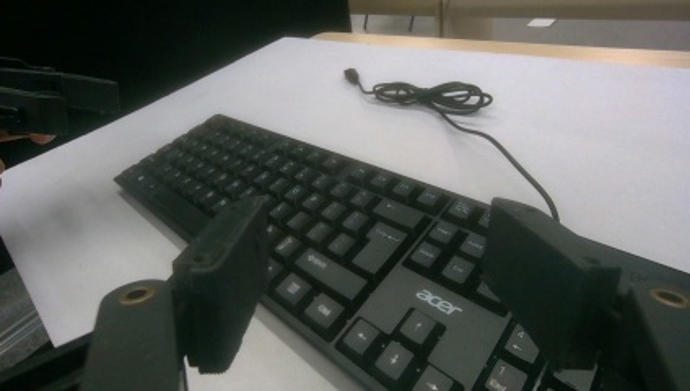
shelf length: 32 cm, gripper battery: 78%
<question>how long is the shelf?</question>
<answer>the shelf is 32 cm long.</answer>
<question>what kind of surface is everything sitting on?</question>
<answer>it's a flat white surface, like a tabletop.</answer>
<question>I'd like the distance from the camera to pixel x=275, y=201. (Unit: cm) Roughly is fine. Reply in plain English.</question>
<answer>About 26 cm.</answer>
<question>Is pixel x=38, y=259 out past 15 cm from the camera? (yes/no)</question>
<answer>yes</answer>
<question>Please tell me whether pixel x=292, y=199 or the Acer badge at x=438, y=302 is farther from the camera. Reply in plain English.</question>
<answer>That would be pixel x=292, y=199.</answer>
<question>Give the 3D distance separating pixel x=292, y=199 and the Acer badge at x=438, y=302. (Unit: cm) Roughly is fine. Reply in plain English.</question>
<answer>12 cm</answer>
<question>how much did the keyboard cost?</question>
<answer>can't tell from the photo</answer>
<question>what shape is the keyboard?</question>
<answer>it's a long rectangle.</answer>
